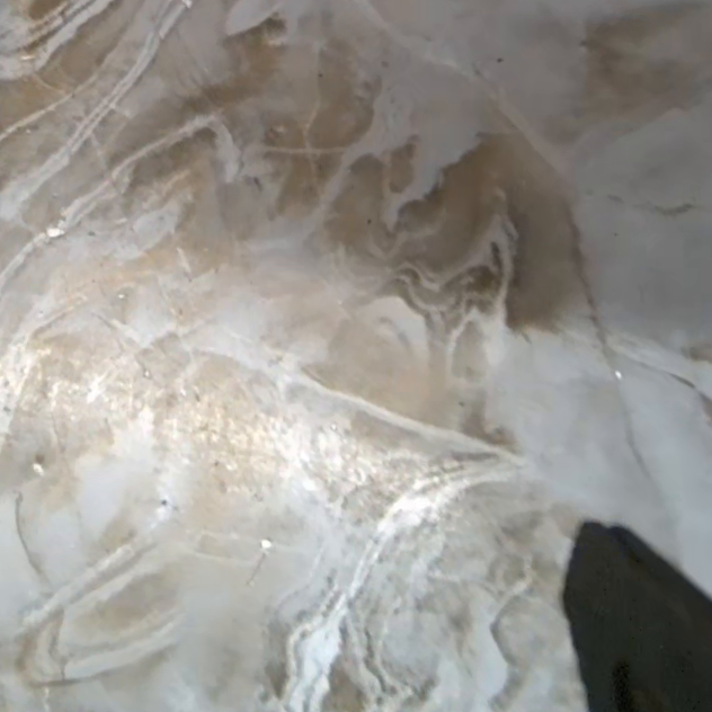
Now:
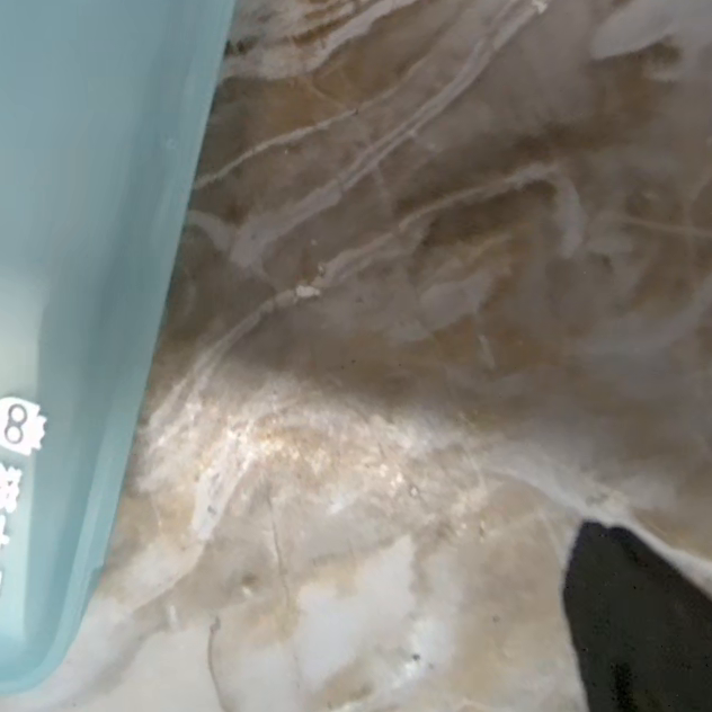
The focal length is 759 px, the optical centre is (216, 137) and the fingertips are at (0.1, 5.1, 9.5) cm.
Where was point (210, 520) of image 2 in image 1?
[6, 417]
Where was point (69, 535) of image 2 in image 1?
out of view
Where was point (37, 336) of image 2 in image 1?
out of view
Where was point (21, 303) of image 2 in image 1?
out of view
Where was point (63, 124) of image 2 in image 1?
out of view
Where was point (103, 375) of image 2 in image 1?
out of view
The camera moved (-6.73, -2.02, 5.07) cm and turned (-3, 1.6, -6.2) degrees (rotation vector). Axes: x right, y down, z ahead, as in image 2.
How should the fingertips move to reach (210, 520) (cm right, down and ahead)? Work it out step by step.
In image 1: (6, 417)
Lens distortion: small
Corrected for the turn = (6, 417) rotated by (3, -1.6, 6.2) degrees = (-40, 350)
Shift in x = -40 - 210 = -250 px
Pixels from centre = -40 - 216 = -256 px
Depth = (focal length * move right - pixels from centre * move ahead) / shift = (759 * (-6.73) - (-256) * 5.07) / (-250) = (-5108.07 - (-1297.92)) / (-250) = -3810.15 / (-250) = 15.2 cm
Right of the camera ~ -0.1 cm
Down from the camera ~ 7.2 cm
From the fingertips = (right, down, depth) - fingertips = (-0.1, 7.2, 15.2) - (0.1, 5.1, 9.5) = (-0.2, 2.1, 5.7) cm
Between the fingers? no
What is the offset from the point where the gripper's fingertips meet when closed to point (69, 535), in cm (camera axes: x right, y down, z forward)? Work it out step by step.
In image 1: out of view, so can't triangulate
Depth by eye ~ 14.1 cm
Right of the camera ~ -2.7 cm
Down from the camera ~ 6.9 cm
From the fingertips = (right, down, depth) - fingertips = (-2.7, 6.9, 14.1) - (0.1, 5.1, 9.5) = (-2.8, 1.8, 4.6) cm
Between the fingers? no
